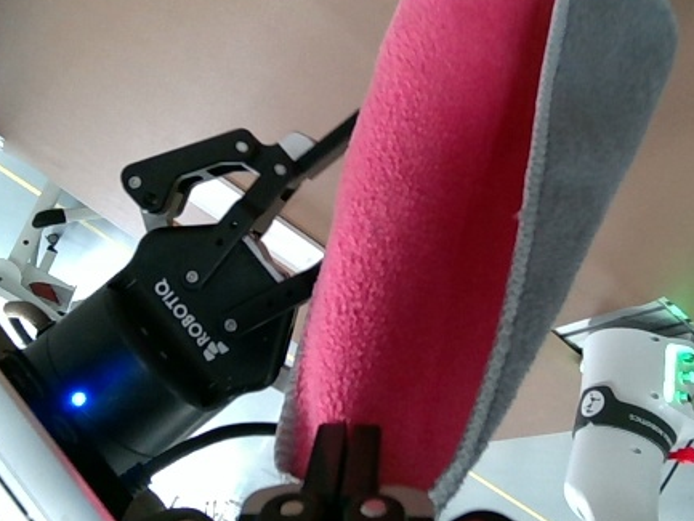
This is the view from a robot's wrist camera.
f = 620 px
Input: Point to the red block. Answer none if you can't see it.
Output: none
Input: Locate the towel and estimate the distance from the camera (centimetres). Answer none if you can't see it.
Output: (455, 169), 18.1 cm
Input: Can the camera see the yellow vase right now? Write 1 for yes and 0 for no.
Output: 0
